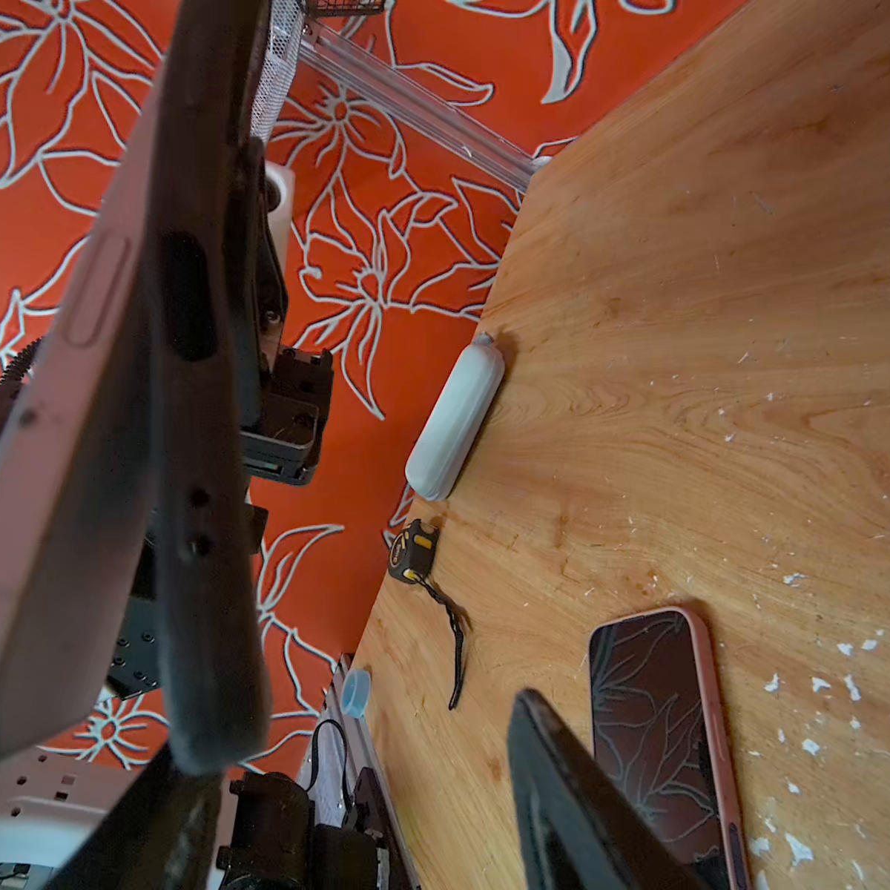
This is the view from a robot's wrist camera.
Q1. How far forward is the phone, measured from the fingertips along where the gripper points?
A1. 4.3 inches.

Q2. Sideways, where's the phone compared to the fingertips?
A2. Right 5.7 inches.

